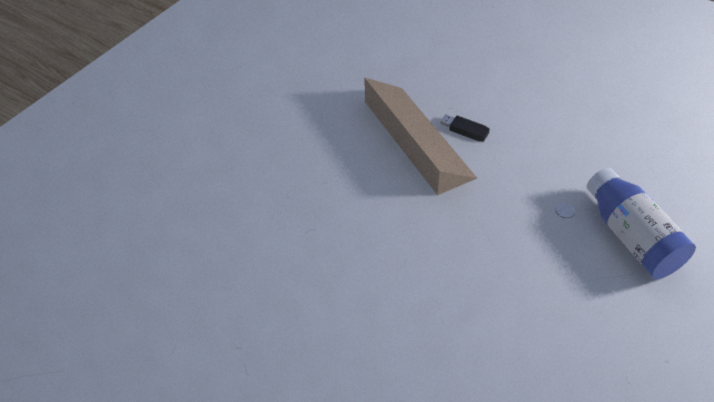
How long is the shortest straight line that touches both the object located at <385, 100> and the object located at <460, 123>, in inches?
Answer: 0.3 in.
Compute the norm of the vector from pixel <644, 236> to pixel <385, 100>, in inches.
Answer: 11.4 in.
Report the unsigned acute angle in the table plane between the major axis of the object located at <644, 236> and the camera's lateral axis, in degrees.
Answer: 65 degrees.
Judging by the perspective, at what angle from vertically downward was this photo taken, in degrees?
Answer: 40 degrees.
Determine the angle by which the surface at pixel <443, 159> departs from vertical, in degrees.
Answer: 53 degrees.
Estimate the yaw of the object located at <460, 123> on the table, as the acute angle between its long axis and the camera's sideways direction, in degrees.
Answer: 30 degrees.
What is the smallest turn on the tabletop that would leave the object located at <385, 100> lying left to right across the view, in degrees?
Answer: 62 degrees.
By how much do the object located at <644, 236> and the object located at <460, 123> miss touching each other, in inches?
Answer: 4.7 in.
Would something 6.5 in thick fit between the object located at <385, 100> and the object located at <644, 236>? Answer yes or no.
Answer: No.
